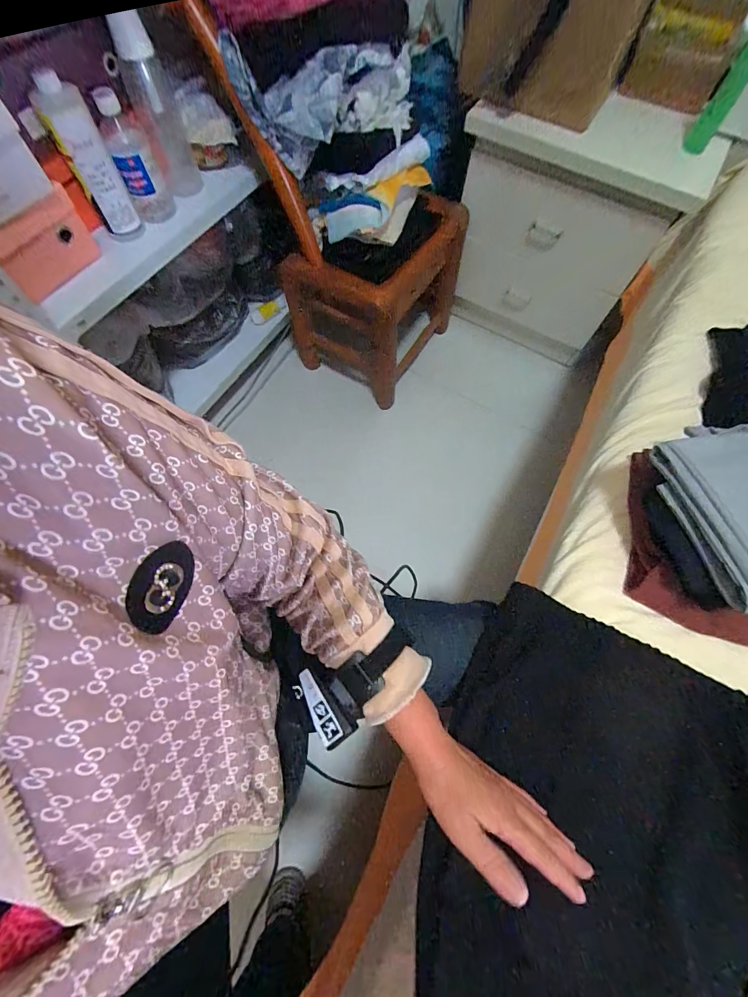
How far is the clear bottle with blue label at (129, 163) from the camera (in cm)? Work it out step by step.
Edges: (98, 87), (162, 222)
True span ≈ 23.6 cm
Apparent span = √((162 − 98)² + (222 − 87)²) = 149 px
Focal length ≈ 390 px
Depth = focal length × true span / apparent span = 390 × 23.6 / 149 = 61.8 cm
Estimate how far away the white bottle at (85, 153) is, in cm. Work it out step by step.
Edges: (41, 69), (130, 237)
True span ≈ 28.2 cm
Apparent span = √((130 − 41)² + (237 − 69)²) = 190 px
Depth = focal length × true span / apparent span = 390 × 28.2 / 190 = 57.9 cm
